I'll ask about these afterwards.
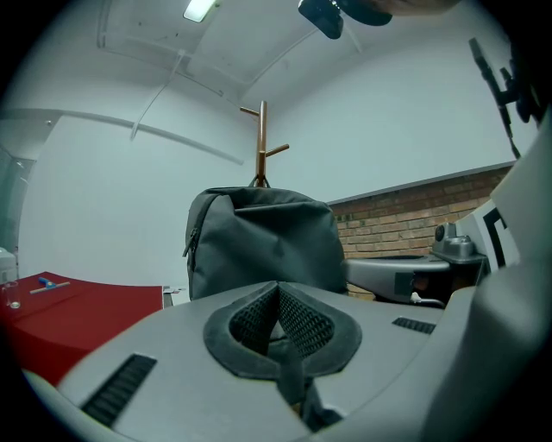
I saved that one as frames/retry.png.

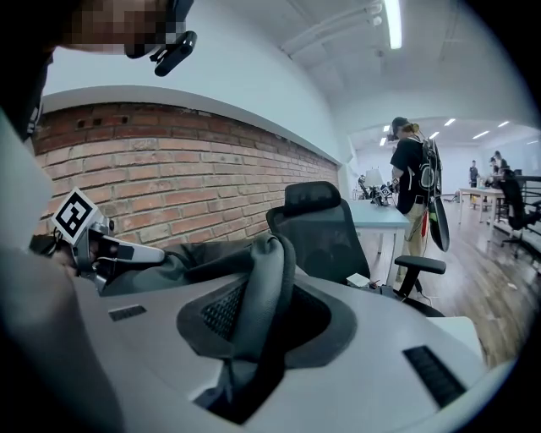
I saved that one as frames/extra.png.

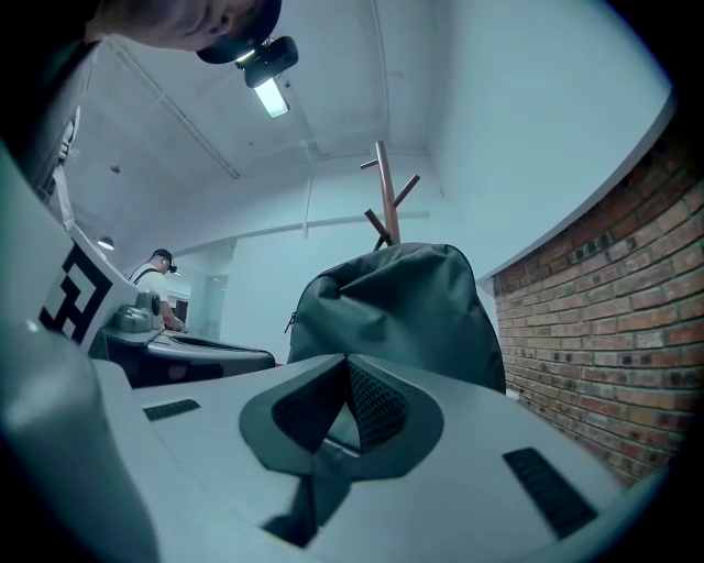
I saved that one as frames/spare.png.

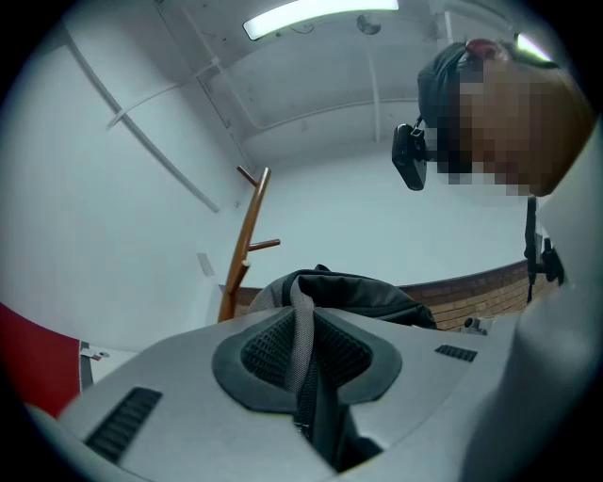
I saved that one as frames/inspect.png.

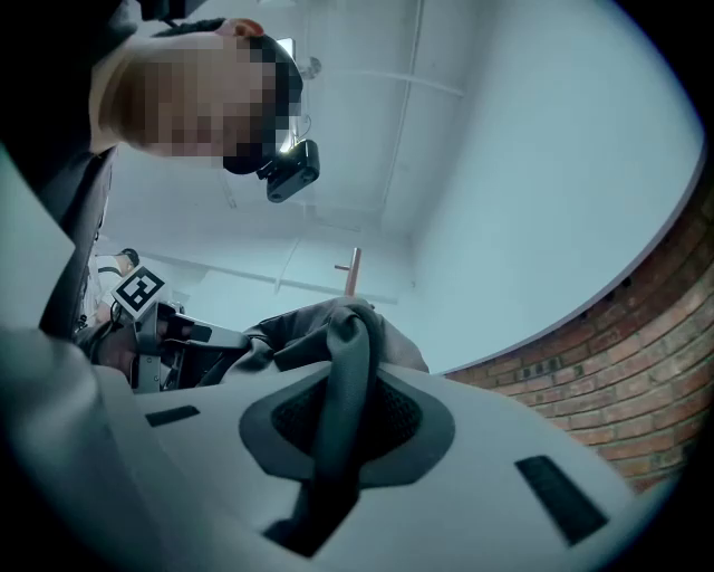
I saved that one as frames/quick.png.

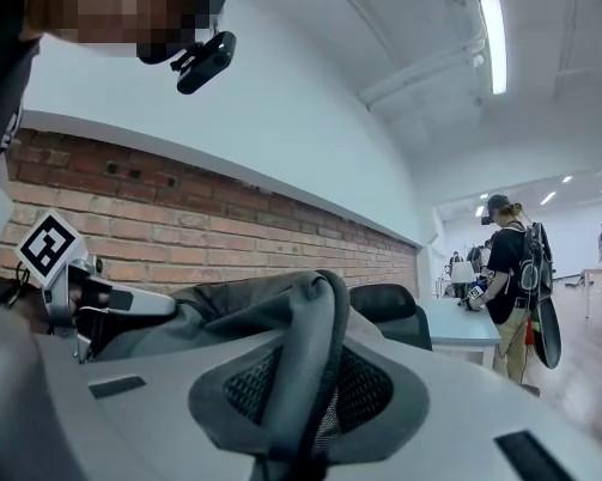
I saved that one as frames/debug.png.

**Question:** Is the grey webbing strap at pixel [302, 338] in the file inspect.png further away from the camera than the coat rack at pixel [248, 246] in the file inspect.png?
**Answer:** no

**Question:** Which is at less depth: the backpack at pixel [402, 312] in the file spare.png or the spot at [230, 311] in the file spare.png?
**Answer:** backpack at pixel [402, 312] in the file spare.png

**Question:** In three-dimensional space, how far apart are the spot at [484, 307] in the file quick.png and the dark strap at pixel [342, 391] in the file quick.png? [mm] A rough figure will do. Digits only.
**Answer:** 984

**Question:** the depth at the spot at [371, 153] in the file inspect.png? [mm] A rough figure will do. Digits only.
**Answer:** 1327

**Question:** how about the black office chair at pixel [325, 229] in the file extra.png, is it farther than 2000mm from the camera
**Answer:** no

